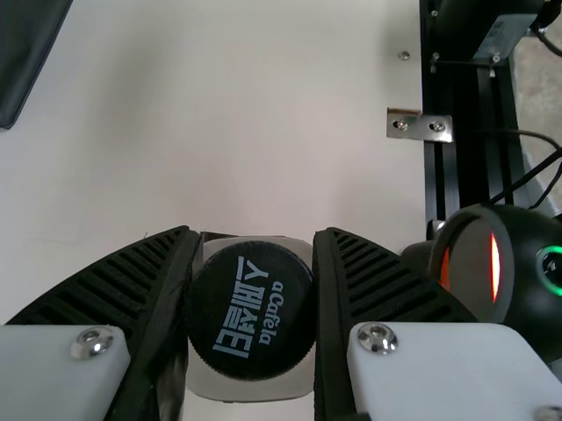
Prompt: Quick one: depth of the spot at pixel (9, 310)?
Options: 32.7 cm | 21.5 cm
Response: 32.7 cm

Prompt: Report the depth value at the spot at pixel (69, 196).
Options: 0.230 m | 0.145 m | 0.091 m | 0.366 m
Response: 0.366 m

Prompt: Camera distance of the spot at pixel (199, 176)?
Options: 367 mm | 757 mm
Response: 367 mm

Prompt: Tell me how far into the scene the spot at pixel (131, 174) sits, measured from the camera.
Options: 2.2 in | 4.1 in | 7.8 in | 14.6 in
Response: 14.6 in

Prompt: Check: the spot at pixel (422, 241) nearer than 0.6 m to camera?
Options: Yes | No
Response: Yes

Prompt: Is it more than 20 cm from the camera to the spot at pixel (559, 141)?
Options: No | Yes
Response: Yes

